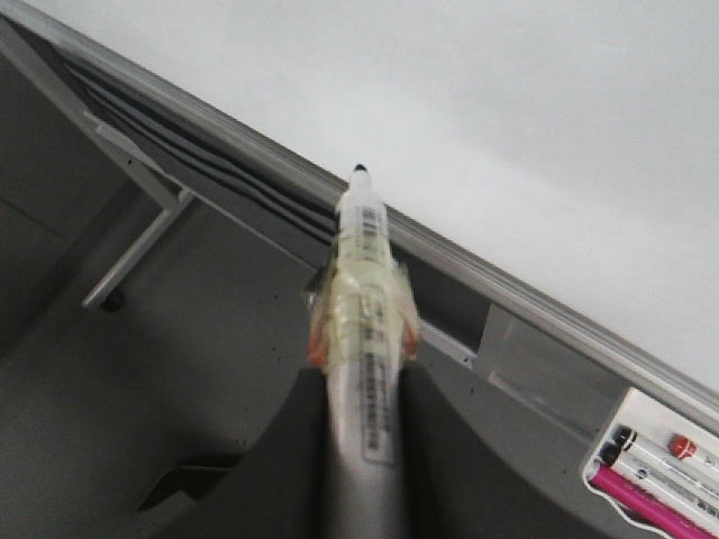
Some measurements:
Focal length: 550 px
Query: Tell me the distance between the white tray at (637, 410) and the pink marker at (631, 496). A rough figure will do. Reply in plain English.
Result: My estimate is 2 inches.
